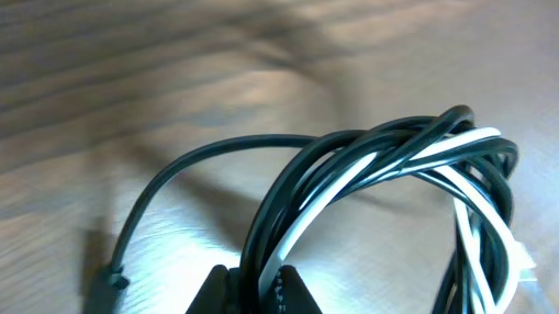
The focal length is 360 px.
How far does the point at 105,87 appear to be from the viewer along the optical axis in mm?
158

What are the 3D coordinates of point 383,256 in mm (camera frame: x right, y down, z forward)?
(62, 60, 217)

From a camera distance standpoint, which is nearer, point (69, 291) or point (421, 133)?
point (421, 133)

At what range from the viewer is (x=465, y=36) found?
23.8 cm

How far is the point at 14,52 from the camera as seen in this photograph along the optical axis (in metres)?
0.144

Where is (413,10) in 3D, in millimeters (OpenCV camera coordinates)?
(81, -89, 222)

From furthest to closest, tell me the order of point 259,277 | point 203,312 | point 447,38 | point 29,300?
point 447,38
point 29,300
point 259,277
point 203,312

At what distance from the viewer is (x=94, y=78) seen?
0.512 ft

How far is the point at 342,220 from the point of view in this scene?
206mm

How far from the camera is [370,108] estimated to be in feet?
0.694

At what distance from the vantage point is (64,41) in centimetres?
15.1

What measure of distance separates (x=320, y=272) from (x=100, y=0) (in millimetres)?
177

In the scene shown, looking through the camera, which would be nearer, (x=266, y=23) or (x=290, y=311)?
(x=290, y=311)

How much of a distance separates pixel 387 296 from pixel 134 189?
6.30 inches

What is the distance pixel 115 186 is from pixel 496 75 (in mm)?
248

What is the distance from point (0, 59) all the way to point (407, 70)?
0.692 ft

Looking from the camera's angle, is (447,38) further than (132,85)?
Yes

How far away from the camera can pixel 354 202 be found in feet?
0.684

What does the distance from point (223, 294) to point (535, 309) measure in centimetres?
28.7

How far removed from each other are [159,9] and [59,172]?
0.089 m

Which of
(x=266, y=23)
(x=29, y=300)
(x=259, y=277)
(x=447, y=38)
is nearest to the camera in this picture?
(x=259, y=277)

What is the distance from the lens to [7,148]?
0.471ft

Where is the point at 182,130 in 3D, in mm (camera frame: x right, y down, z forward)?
(-47, -13, 171)
